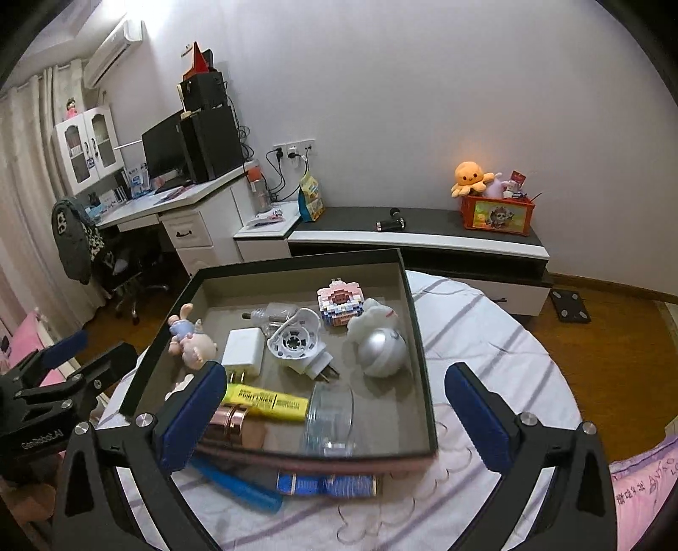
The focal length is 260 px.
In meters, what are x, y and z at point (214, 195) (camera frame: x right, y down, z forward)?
(-0.554, -0.440, 1.066)

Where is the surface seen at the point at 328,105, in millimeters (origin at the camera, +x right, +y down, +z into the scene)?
(-25, -892, 1034)

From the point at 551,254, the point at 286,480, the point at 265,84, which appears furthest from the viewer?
the point at 551,254

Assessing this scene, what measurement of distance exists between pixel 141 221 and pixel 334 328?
1.41 metres

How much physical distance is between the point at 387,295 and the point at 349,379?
0.12 m

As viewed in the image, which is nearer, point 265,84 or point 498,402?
point 498,402

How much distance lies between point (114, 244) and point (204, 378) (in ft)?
6.34

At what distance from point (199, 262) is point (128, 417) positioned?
116.6 cm

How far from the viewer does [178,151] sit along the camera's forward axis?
3.952ft

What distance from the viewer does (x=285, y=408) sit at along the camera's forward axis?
211 millimetres

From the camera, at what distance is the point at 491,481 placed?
13.7 cm

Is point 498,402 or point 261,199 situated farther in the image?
point 261,199

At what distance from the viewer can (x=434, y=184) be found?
1.15 metres

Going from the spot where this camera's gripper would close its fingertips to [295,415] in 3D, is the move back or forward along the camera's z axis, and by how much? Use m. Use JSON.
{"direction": "forward", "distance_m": 0.078}

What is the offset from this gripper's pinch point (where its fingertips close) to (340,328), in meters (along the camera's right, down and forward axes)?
(0.007, 0.006, 0.163)

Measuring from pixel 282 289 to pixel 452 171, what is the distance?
1.12m

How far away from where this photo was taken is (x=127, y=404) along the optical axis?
181mm

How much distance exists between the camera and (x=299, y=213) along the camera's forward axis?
127.7cm

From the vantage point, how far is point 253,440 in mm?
182

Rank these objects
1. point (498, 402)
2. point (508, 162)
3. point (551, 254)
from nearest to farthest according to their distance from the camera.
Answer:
point (498, 402) < point (508, 162) < point (551, 254)

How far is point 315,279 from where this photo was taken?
33.3 centimetres

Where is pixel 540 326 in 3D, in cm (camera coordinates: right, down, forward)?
(104.3, 17.9, 100.5)

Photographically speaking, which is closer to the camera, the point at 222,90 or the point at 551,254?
the point at 222,90

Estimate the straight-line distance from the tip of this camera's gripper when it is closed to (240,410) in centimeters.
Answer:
10.9

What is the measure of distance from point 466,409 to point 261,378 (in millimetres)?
216

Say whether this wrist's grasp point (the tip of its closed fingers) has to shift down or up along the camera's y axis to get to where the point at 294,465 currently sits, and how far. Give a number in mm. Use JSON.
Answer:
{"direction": "down", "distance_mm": 85}

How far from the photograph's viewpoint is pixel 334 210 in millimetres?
1344
